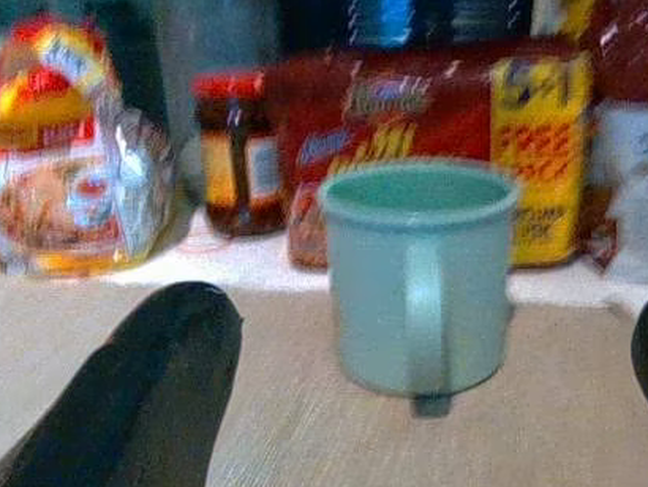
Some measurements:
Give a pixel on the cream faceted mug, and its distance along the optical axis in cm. The camera can't see the cream faceted mug from here.
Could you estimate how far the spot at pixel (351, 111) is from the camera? about 35.6 cm
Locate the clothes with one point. I don't see the clothes anywhere in the frame.
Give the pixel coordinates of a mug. (414, 277)
